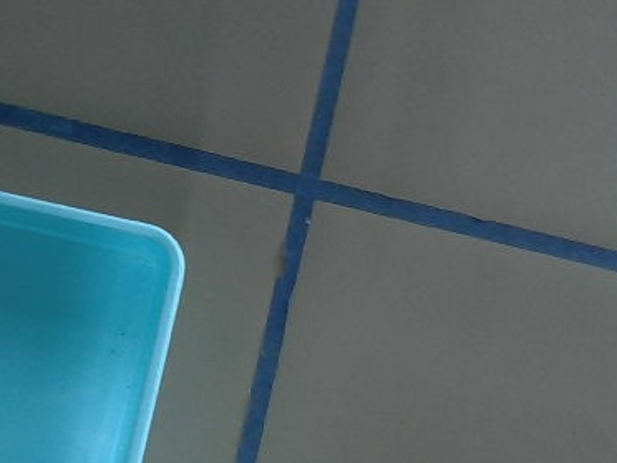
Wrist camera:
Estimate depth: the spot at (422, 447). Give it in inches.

15.4 inches

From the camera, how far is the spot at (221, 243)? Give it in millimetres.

376 millimetres

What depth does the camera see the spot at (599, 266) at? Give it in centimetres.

41.2 centimetres

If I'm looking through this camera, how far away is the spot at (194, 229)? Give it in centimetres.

37.4 centimetres

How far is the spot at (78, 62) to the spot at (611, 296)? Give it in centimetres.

29.6 centimetres

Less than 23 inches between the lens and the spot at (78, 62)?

yep

